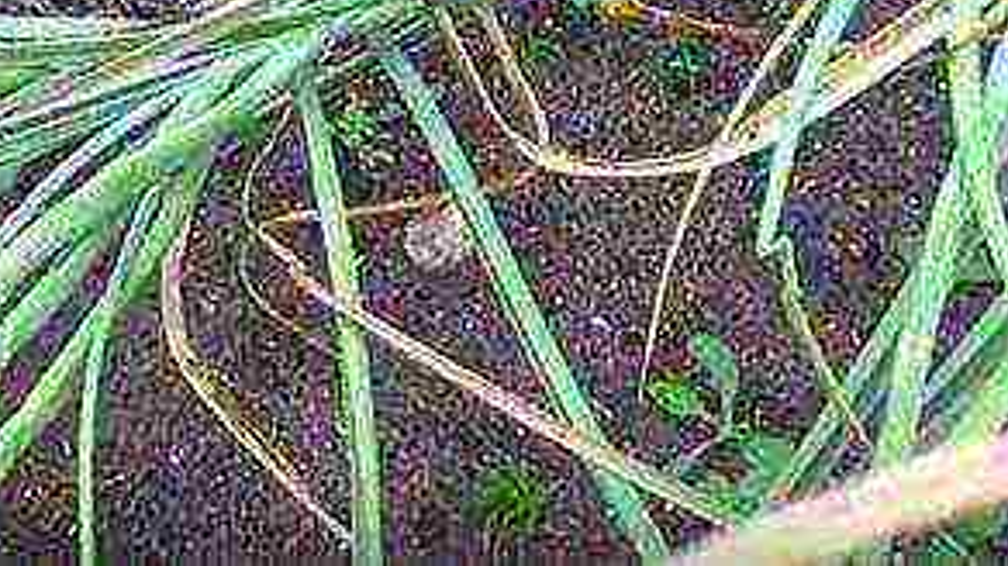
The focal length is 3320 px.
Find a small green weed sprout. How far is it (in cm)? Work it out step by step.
Location: (719, 426)
Endpoints: (692, 336), (761, 505)
Size in pixels = √((761 - 692)² + (505 - 336)²) = 183 px
Real size ≈ 6.0 cm
Distance from the camera = focal length · real size / size in pixels = 3320 · 6.0 / 183 = 108.9 cm
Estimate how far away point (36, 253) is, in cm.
101.7
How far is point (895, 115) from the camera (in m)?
1.16
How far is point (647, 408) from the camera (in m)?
1.12
